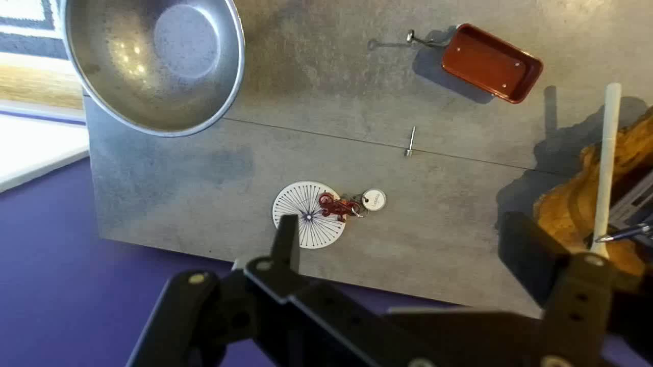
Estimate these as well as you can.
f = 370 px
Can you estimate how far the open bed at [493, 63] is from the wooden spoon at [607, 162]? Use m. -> 0.154
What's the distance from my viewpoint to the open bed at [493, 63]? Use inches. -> 16.1
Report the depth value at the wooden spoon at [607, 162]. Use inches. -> 15.1
